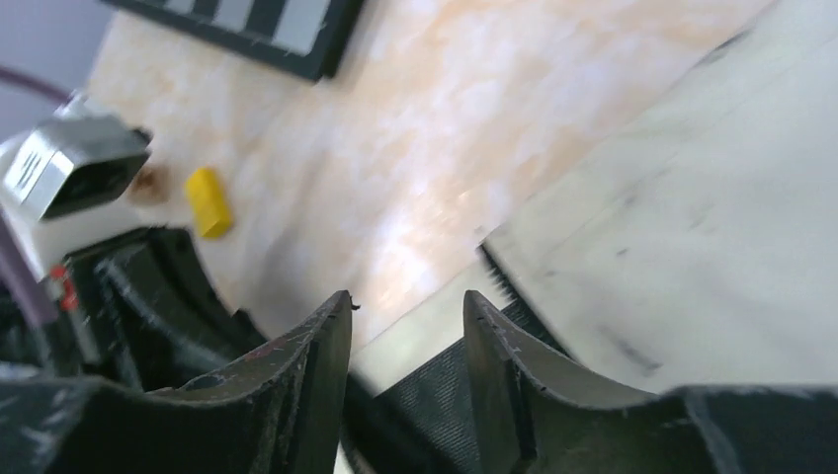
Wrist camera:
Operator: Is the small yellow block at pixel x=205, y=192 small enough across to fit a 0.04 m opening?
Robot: Yes
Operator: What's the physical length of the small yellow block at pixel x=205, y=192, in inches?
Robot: 2.1 in
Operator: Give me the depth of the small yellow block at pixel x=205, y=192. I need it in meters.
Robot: 0.316 m
